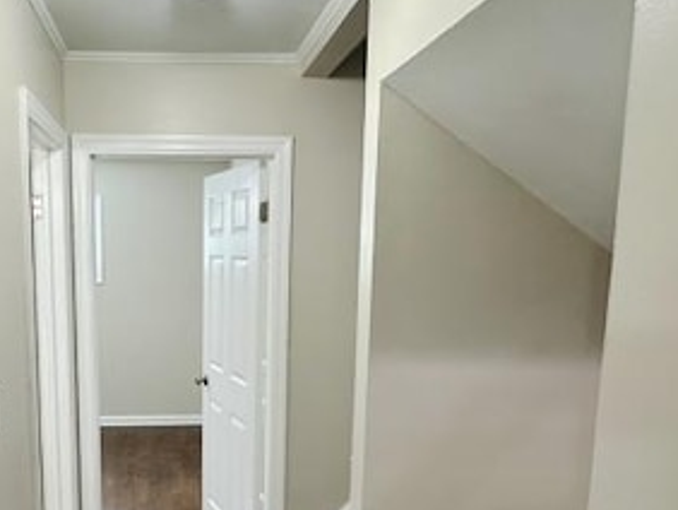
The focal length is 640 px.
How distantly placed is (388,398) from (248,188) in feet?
4.36

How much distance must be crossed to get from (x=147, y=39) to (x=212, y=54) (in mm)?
290

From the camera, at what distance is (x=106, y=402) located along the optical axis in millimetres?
5159

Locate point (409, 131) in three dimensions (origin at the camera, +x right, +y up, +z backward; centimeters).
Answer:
(16, 31, -179)

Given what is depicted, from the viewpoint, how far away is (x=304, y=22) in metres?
2.28

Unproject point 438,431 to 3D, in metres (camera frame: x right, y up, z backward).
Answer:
(0.26, -0.50, -1.83)

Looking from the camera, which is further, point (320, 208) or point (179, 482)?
point (179, 482)

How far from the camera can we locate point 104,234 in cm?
516

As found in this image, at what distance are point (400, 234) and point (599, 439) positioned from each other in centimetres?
97

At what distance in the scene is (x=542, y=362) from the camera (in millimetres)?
1930

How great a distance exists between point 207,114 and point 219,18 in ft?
1.54

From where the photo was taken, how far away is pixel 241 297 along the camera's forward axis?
9.37 feet

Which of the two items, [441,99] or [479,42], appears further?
[441,99]

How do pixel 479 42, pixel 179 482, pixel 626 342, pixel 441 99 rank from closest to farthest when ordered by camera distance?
pixel 626 342, pixel 479 42, pixel 441 99, pixel 179 482

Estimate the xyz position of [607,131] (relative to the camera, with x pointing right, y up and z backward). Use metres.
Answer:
(0.55, 0.25, -1.58)

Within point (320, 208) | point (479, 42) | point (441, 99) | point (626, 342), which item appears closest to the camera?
point (626, 342)

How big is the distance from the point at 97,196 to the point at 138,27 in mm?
3215

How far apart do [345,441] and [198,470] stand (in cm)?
203

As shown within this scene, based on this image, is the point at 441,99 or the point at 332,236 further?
the point at 332,236

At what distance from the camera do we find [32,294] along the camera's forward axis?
1.75m

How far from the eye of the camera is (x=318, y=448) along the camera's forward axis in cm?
269

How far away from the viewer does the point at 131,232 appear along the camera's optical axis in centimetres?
524

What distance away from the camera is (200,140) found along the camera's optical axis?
255 cm
